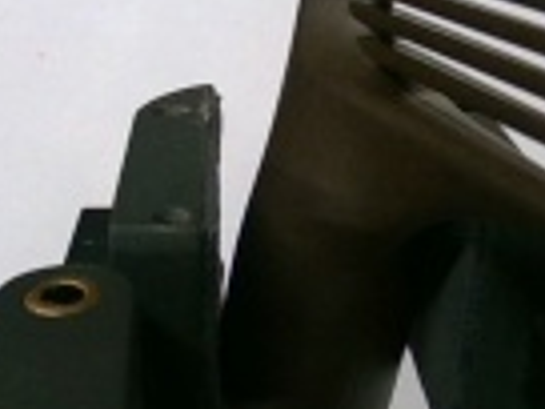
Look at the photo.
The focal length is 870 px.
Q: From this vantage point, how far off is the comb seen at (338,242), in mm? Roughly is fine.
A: about 88mm
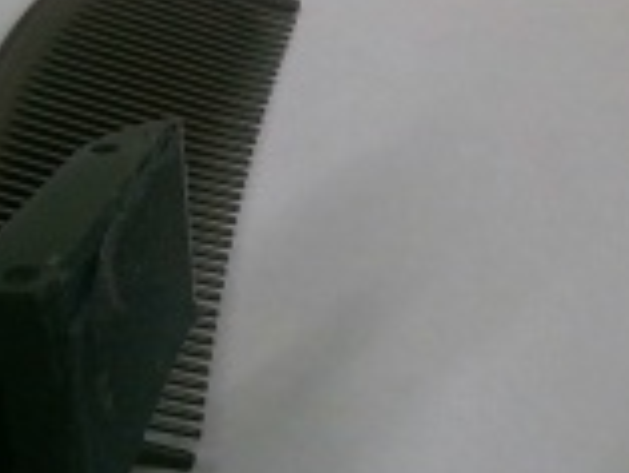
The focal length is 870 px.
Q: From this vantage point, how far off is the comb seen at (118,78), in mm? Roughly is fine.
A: about 170mm
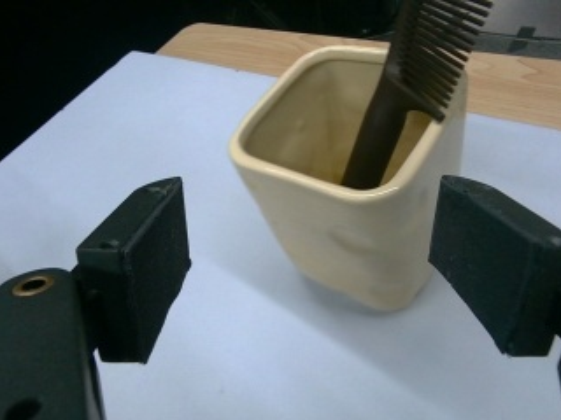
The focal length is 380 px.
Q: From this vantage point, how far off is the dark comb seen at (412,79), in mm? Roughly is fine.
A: about 146mm
